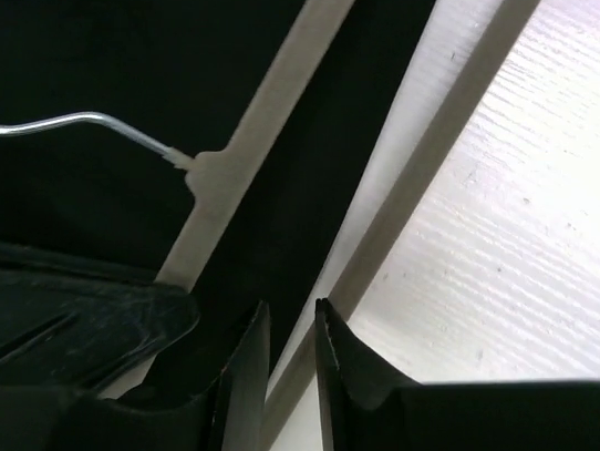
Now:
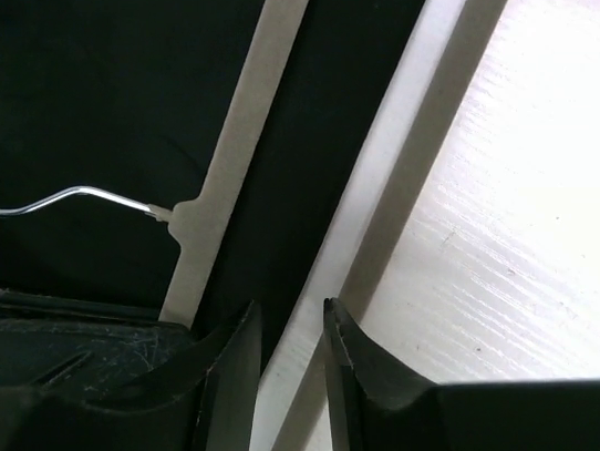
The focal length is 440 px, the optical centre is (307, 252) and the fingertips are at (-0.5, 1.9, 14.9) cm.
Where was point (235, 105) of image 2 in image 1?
[283, 58]
